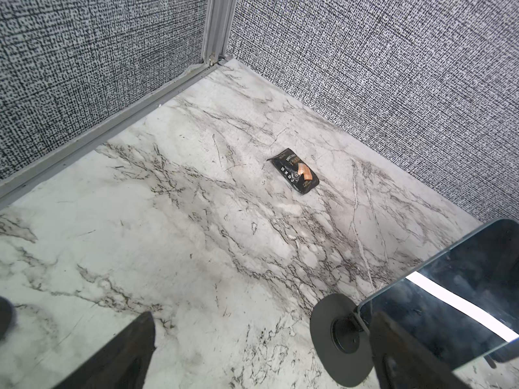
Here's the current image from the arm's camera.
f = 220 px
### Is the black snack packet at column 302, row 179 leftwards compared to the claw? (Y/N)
N.

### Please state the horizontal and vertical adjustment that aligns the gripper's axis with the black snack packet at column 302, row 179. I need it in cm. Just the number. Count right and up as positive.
[6.6, -3.7]

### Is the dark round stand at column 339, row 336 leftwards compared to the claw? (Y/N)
N.

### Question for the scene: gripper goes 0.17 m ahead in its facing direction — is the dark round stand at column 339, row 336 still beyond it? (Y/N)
N.

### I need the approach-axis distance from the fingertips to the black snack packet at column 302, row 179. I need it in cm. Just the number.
24.2

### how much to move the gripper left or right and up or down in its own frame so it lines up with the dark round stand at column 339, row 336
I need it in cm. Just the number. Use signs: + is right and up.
[8.8, -14.8]

